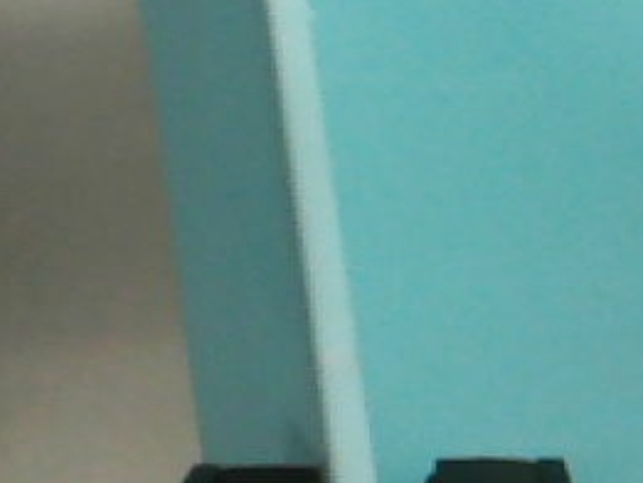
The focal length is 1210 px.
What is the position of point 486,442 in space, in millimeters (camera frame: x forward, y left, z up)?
(208, -28, -34)

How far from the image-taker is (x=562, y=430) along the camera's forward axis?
213mm

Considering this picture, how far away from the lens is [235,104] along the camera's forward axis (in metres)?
0.138

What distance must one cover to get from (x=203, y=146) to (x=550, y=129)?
0.085 m

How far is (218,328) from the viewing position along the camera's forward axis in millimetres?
176

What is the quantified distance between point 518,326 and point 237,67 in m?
0.099

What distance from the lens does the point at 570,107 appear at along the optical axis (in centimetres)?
23.1

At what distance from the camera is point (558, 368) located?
8.49 inches

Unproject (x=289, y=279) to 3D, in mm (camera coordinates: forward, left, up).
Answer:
(116, 3, -4)

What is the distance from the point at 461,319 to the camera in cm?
21.3

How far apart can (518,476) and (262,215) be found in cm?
4.2

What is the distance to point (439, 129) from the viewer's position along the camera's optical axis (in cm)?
22.4

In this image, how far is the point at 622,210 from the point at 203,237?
88 millimetres

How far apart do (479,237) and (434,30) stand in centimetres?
4.1

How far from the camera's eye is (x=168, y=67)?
7.89 inches

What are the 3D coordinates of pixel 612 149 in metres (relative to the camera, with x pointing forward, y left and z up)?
(0.232, -0.056, 0.018)

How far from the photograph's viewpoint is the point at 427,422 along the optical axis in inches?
8.13
